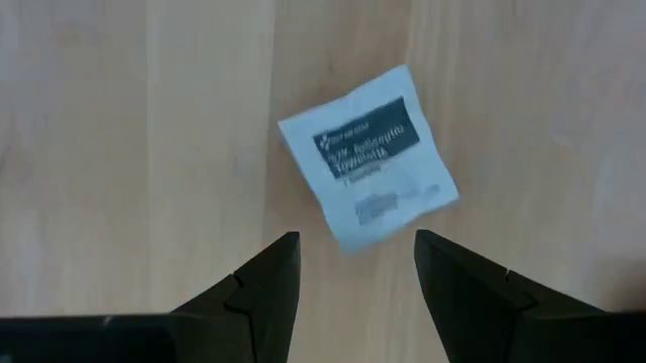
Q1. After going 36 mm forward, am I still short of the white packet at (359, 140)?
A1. No.

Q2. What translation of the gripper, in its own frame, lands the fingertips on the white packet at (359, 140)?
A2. Right 2 mm, up 31 mm, forward 17 mm.

